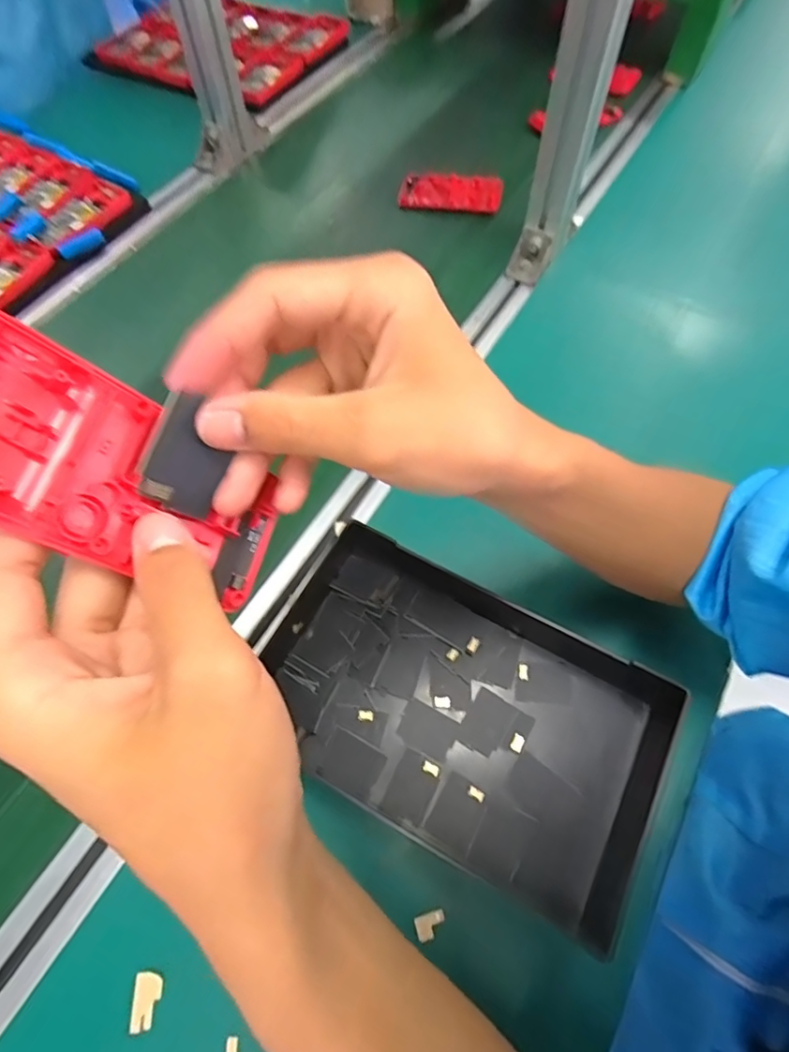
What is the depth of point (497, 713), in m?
0.35
